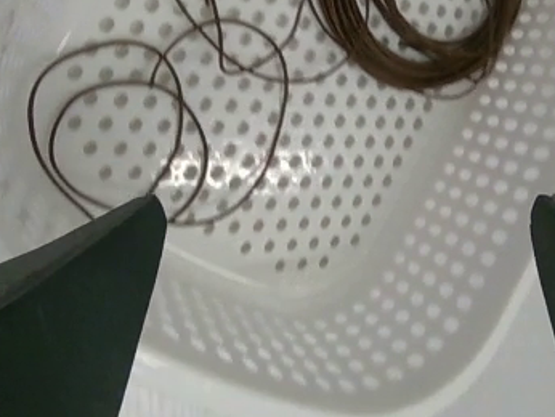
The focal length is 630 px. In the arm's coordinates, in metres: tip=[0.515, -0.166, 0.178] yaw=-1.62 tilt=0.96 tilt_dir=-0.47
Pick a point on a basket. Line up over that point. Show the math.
Basket: pixel (339, 308)
Where the gripper would land: (177, 162)
Offset right in the image ≈ 0.079 m
Offset up in the image ≈ -0.077 m
Image right, in the arm's axes = (cos(yaw), sin(yaw)) = (cos(-1.62), sin(-1.62)) = (-0.049, -0.999)
Image up, in the arm's axes = (-sin(yaw), cos(yaw)) = (0.999, -0.049)
Move = offset right × image right + offset up × image up = 0.079 × (-0.049, -0.999) + (-0.077) × (0.999, -0.049) = (-0.081, -0.075) m
Goal = tip + move = (0.515, -0.166) + (-0.081, -0.075) = (0.434, -0.241) m
Length of the move = √((-0.081)² + (-0.075)²) = 0.110 m
Lined up before the move (within 0.02 m)? 0.110 ≥ 0.02, so no
